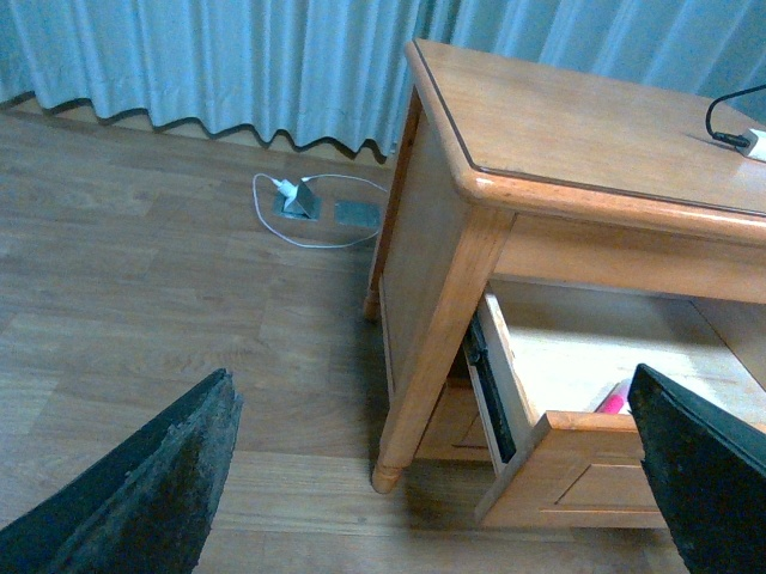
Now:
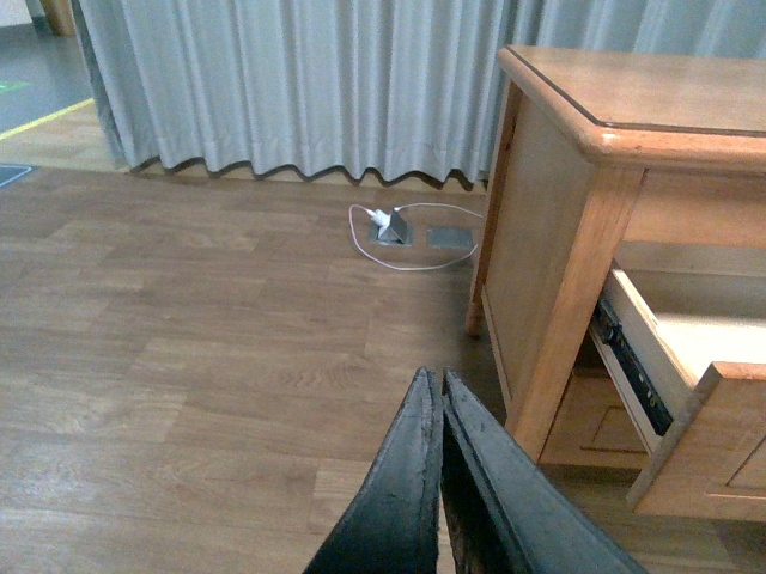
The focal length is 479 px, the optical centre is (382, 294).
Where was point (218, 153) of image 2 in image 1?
[108, 97]
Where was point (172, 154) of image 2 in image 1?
[51, 92]
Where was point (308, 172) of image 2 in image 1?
[213, 129]
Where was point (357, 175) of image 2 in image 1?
[266, 137]
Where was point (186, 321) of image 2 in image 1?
[61, 293]
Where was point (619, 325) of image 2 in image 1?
[485, 350]
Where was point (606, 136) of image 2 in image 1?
[479, 181]
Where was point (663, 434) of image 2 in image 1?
[507, 462]
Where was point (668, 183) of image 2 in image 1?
[535, 225]
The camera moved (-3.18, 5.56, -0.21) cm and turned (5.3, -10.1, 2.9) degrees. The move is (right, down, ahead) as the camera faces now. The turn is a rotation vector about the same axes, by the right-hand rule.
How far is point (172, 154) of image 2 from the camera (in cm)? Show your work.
Same point in image 1: (51, 92)
Lens distortion: small
Without the rotation = (51, 92) rotated by (-5.3, 10.1, -2.9) degrees = (164, 171)
Disparity in y = 171 − 154 = 17 px
Pixels from centre = 171 − 294 = -123 px
Depth = (focal length × move down − pixels from centre × move ahead) ÷ disparity = (479 × 5.56 − (-123) × (-0.21)) ÷ 17 = (2663.24 − 25.83) ÷ 17 = 2637.41 ÷ 17 = 155.1 cm
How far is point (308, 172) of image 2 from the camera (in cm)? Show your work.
Same point in image 1: (213, 129)
Lens distortion: small
Without the rotation = (213, 129) rotated by (-5.3, 10.1, -2.9) degrees = (300, 189)
Disparity in y = 189 − 172 = 17 px
Pixels from centre = 189 − 294 = -105 px
Depth = (focal length × move down − pixels from centre × move ahead) ÷ disparity = (479 × 5.56 − (-105) × (-0.21)) ÷ 17 = (2663.24 − 22.05) ÷ 17 = 2641.19 ÷ 17 = 155.4 cm
